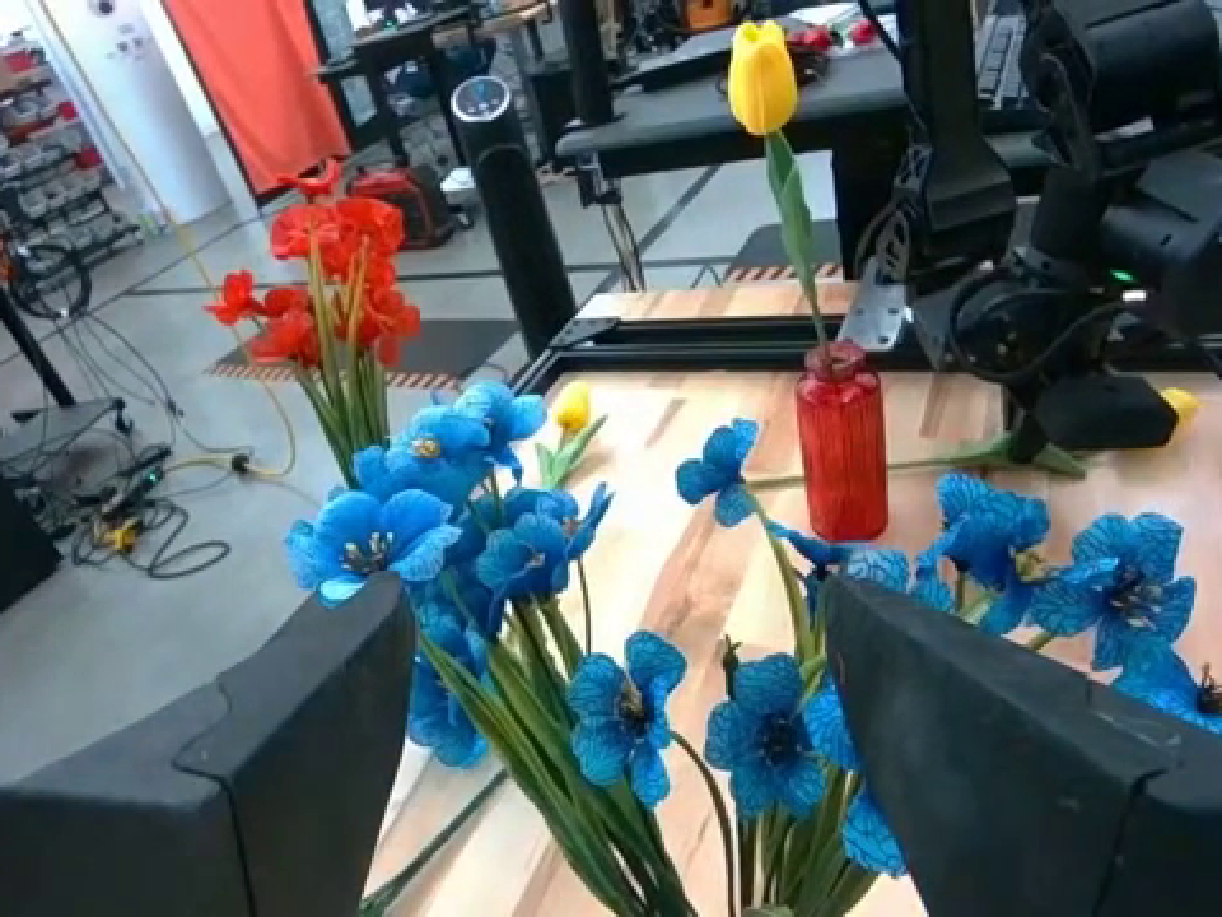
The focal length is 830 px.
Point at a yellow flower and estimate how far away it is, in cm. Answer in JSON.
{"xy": [759, 62], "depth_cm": 36.8}
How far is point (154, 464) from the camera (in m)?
2.924
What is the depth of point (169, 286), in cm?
479.3
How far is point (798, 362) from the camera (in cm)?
74.0
